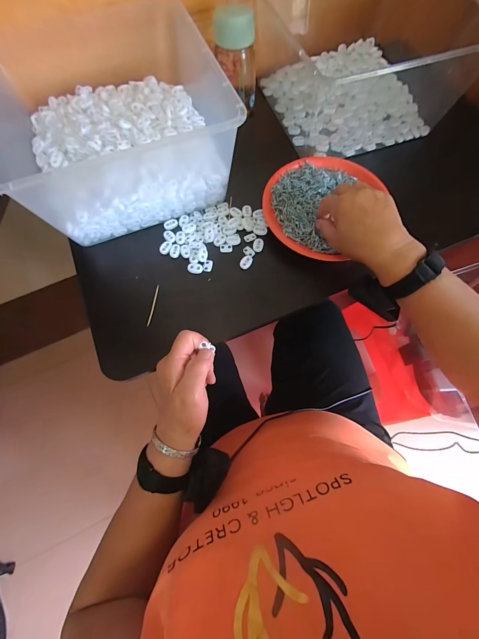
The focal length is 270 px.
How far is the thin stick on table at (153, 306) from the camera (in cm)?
38.6
